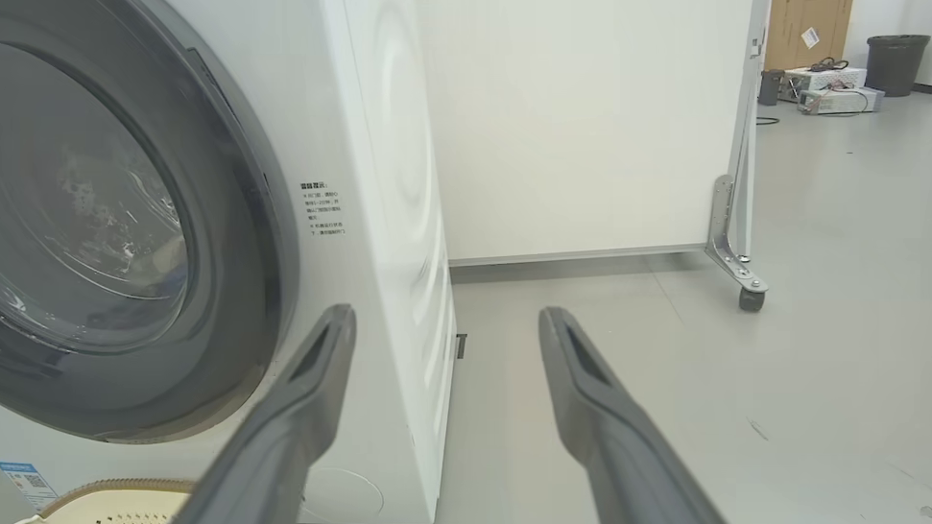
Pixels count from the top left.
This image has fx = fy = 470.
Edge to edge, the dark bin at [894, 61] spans 25.2 centimetres.
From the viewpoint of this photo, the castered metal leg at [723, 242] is 101.4 centimetres away.
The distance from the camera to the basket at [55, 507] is 52.6 centimetres.
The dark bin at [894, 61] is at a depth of 234.9 centimetres.
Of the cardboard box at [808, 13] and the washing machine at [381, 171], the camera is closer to the washing machine.
